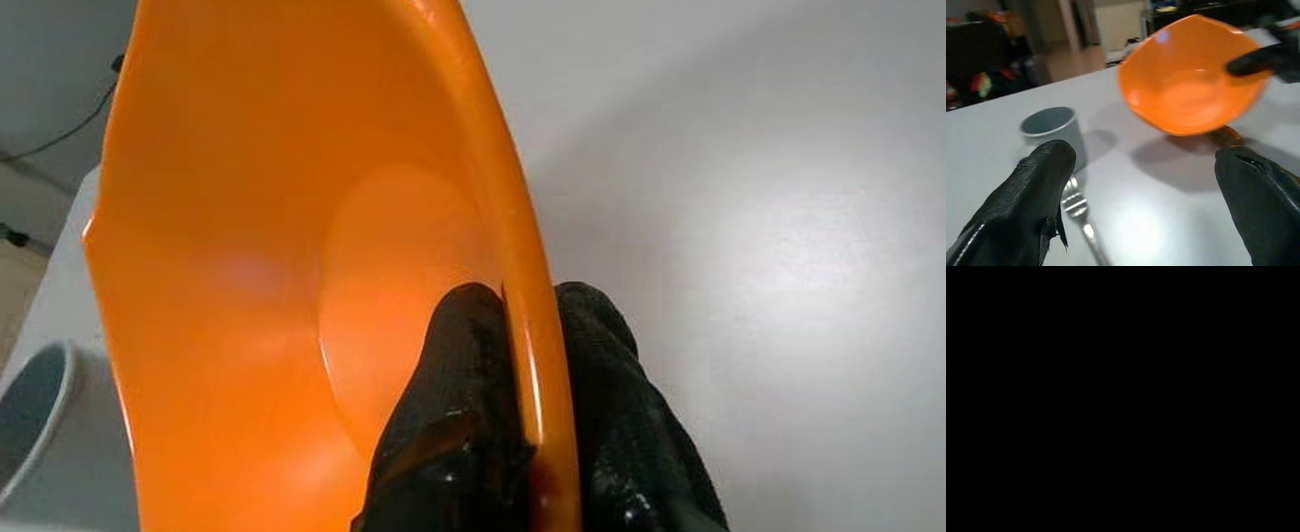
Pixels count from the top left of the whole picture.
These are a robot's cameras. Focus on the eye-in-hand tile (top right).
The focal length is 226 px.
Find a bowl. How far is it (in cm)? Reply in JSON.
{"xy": [1192, 83], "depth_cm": 35.0}
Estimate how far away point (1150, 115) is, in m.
0.318
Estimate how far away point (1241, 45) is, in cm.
30.3
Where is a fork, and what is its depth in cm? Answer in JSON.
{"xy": [1081, 224], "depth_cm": 25.5}
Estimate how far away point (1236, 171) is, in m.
0.082
